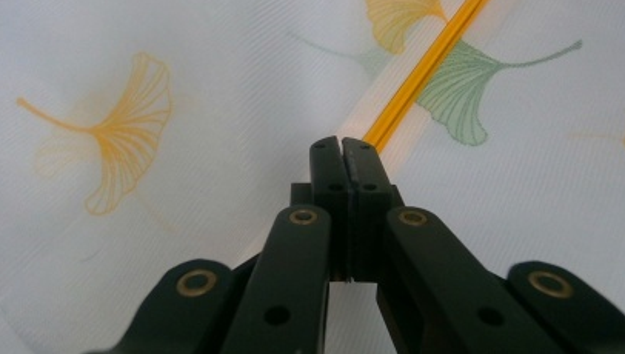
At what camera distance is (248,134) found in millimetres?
120

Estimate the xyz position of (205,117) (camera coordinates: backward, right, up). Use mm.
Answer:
(-120, -38, 21)

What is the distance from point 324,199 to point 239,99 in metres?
0.062

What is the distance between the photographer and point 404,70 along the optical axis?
12.5 cm

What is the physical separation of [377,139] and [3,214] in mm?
129

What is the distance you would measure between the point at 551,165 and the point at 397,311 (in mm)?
91

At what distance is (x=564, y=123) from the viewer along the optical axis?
12.4 cm

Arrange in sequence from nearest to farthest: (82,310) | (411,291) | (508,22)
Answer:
(411,291), (82,310), (508,22)

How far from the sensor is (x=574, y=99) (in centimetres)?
12.7

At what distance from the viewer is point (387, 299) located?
2.98 inches

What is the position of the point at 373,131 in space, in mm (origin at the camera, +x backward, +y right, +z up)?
(-120, 22, 16)

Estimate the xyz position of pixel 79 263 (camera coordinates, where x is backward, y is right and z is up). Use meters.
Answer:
(-0.109, -0.076, -0.028)

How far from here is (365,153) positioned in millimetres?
92

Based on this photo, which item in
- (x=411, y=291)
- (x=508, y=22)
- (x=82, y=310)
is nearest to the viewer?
(x=411, y=291)

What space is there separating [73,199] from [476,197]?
0.138 meters

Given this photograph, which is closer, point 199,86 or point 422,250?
point 422,250

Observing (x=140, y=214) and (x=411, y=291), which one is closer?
(x=411, y=291)

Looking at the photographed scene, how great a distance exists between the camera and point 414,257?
0.061m

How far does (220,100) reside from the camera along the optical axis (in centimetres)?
12.1

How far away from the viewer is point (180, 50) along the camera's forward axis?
0.411 feet

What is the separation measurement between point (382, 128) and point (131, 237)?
0.094 metres

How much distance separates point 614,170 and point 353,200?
0.370 feet

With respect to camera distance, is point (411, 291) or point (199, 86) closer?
point (411, 291)
